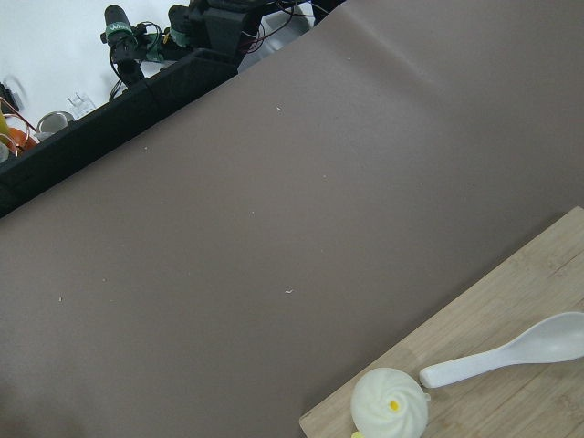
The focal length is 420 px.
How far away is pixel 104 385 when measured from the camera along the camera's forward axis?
39.1 cm

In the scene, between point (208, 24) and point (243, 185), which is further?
point (208, 24)

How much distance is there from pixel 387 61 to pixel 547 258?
11.23 inches

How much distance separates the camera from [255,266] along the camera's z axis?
42.5 centimetres

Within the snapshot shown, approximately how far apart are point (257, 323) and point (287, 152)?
7.47 inches

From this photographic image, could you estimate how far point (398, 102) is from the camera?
0.49m

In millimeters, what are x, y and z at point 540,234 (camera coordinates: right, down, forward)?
(233, 13, 399)

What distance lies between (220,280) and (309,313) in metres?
0.10

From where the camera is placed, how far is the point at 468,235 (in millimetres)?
418

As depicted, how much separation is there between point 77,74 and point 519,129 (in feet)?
2.14

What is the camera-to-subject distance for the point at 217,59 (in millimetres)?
509

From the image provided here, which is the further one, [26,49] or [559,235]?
[26,49]

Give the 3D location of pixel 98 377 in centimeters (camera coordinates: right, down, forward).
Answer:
(-18.1, 14.5, 39.5)

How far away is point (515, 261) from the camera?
0.39 metres

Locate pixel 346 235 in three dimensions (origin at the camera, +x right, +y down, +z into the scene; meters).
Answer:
(0.054, 0.015, 0.429)

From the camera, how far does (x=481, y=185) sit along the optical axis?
0.44 meters

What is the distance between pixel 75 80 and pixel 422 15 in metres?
0.53

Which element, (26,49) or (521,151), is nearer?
(521,151)

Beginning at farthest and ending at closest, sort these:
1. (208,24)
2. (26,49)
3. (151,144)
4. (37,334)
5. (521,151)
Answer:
(26,49) → (208,24) → (151,144) → (521,151) → (37,334)

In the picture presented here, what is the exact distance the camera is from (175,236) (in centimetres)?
44.5

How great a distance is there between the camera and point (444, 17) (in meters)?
0.53

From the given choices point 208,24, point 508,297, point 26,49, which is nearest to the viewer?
point 508,297

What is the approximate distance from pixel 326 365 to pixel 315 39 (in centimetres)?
39.1
